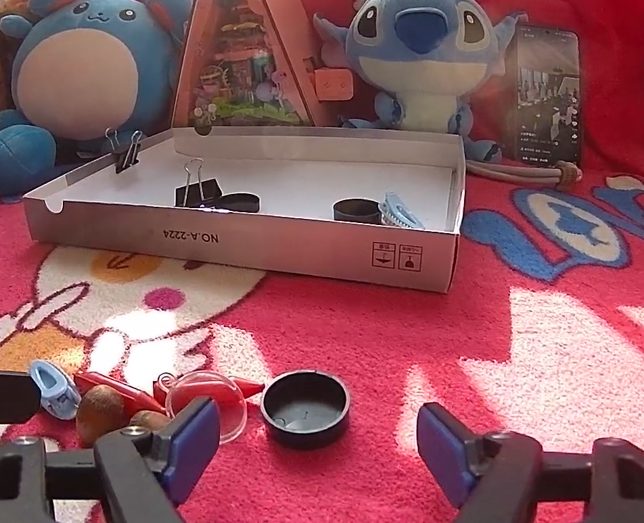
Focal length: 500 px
**Okay, how far behind the surface at (200,278) does the surface at (197,63) sit? No need to be exact. Reply in plain English.**
The additional distance from the camera to the surface at (197,63), beyond the surface at (200,278), is 9 inches.

**Tell me which of the surface at (131,37) and the surface at (201,257) is more distant from the lens. Reply in plain English.**
Seen from the camera, of the surface at (131,37) and the surface at (201,257) the further one is the surface at (131,37).

**is the surface at (126,304) behind the surface at (163,192) depth-wise**
no

**Camera distance of the surface at (353,56)? No need to be exact. Reply in plain English.**
In this image, the depth of the surface at (353,56) is roughly 19 inches.

**Distance of the surface at (200,278) relative to the surface at (126,304)? No need to be exact. Reply in plain English.**
distance from the surface at (126,304) to the surface at (200,278) is roughly 2 inches

**I'd like to know the distance between the surface at (201,257) and the surface at (131,37). No need to be exact. Reply in plain English.**
The actual distance between the surface at (201,257) and the surface at (131,37) is close to 13 inches.

